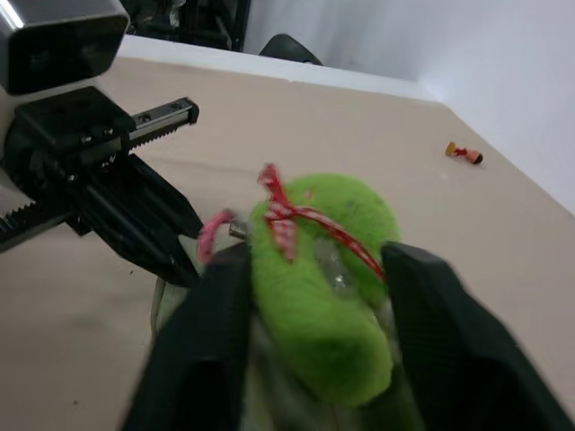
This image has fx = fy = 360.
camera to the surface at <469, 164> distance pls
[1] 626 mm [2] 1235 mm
1
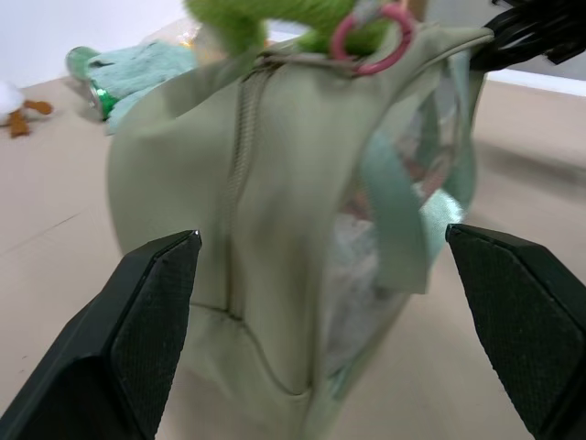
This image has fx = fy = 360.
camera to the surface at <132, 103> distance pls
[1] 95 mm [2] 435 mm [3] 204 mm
2
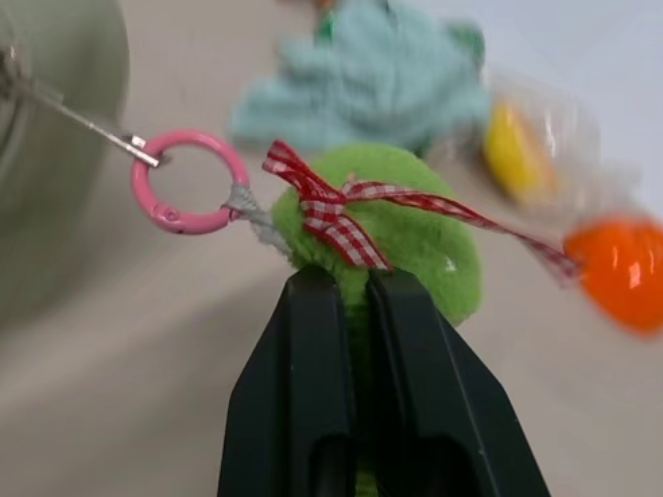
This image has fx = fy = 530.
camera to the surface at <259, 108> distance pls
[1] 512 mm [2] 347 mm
2
